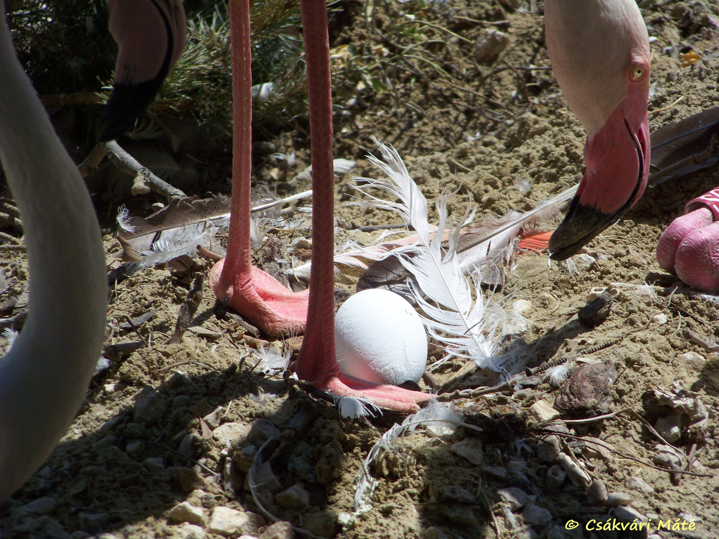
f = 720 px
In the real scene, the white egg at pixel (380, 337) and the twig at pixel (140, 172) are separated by 273mm, point to point.
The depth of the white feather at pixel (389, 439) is 403mm.
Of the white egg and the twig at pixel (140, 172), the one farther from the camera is the twig.
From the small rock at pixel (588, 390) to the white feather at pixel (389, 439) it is 127mm.
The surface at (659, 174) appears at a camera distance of 600mm.
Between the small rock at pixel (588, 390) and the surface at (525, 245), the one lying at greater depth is the surface at (525, 245).
